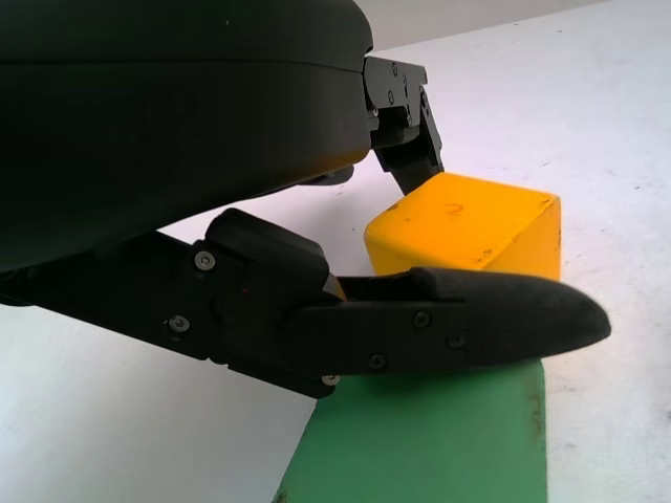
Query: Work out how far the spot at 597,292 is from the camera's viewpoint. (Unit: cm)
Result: 16.5 centimetres
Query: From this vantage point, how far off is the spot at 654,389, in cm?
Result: 13.2 centimetres
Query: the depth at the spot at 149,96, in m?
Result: 0.051 metres
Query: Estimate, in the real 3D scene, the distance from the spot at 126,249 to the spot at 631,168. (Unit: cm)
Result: 24.4 centimetres
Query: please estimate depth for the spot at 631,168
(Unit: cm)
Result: 21.5 centimetres
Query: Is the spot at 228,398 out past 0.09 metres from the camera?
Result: Yes
